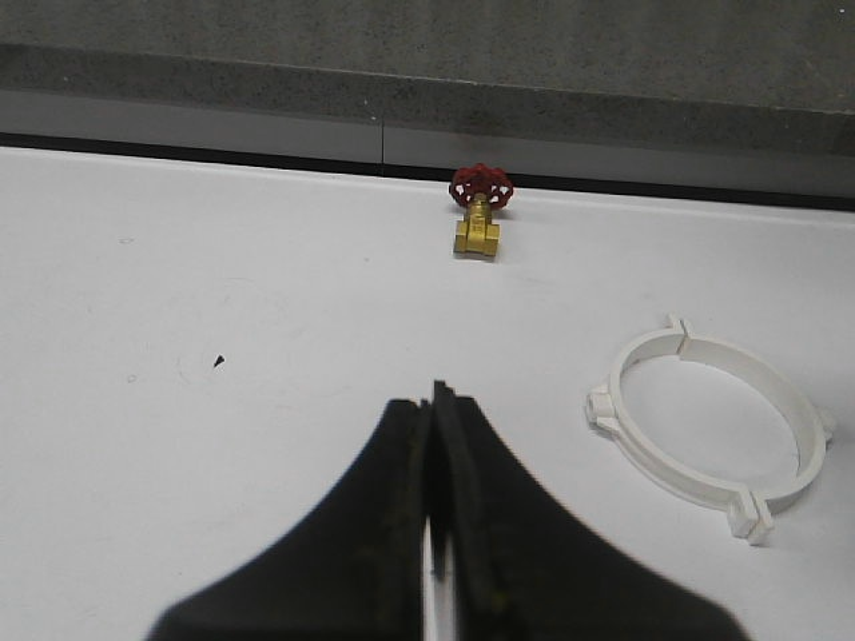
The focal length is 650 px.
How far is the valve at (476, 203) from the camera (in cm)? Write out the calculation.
True size ≈ 7.1 cm
Edge pixels: (464, 251), (487, 167)
Size in the image = sqrt((487 - 464)^2 + (251 - 167)^2) = 87 px
Depth = focal length * true size / size in the image = 650 * 7.1 / 87 = 53.0 cm
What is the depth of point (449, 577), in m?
0.075
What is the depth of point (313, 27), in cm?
58.4
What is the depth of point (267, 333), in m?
0.445
